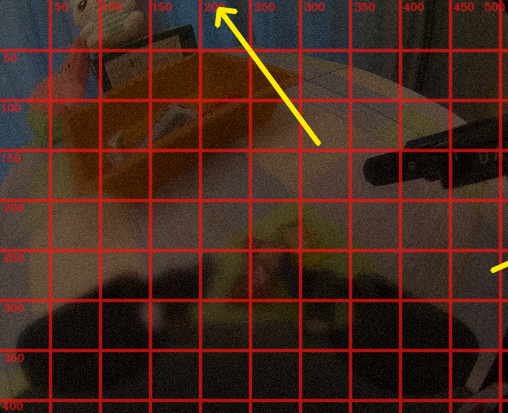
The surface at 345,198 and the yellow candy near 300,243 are 72 mm apart.
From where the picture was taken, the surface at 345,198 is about 205 mm away.
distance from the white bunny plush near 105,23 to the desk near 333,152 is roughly 444 mm
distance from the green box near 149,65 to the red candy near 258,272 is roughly 408 mm
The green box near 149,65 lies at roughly 358 mm from the camera.
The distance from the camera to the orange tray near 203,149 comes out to 243 mm.
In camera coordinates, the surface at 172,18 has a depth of 558 mm.
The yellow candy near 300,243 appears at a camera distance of 168 mm.
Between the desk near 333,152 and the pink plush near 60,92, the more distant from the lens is the pink plush.
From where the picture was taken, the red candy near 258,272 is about 152 mm away.
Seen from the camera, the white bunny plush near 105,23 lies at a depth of 276 mm.
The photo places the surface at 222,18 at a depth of 612 mm.
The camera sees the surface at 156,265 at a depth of 178 mm.
